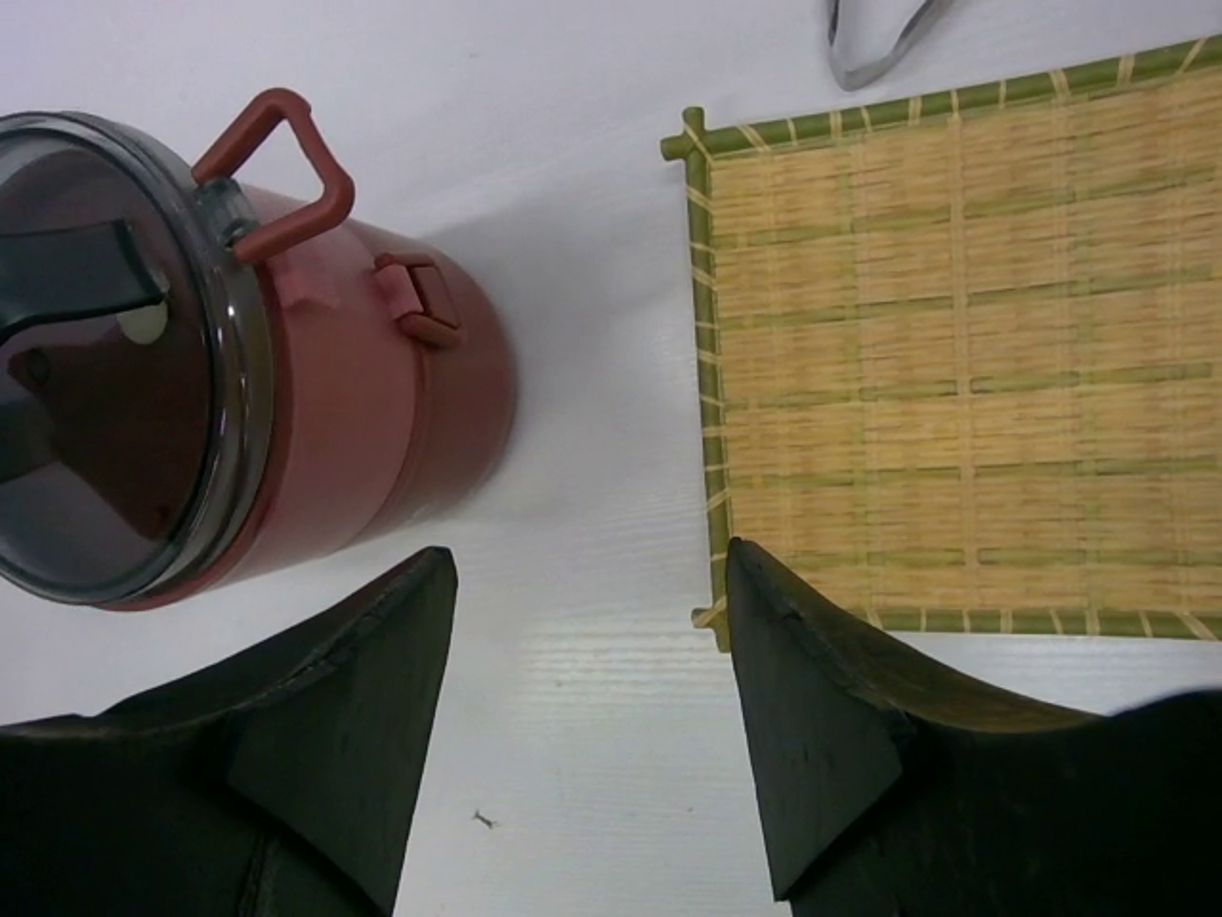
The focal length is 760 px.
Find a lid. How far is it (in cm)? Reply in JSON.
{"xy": [134, 333], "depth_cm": 20.7}
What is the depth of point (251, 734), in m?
0.067
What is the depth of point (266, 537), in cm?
23.2
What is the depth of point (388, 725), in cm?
10.6
